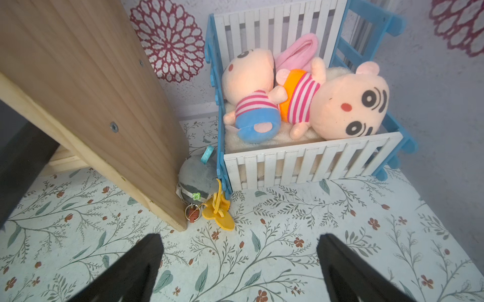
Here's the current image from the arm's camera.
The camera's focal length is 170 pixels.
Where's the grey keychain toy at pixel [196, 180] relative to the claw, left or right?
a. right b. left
b. left

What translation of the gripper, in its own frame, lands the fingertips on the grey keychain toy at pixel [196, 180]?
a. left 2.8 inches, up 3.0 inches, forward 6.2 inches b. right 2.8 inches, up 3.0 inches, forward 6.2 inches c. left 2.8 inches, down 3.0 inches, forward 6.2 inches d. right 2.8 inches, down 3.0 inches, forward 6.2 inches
c. left 2.8 inches, down 3.0 inches, forward 6.2 inches

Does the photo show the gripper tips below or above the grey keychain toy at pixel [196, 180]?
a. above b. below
b. below

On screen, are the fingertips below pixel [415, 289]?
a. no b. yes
a. no

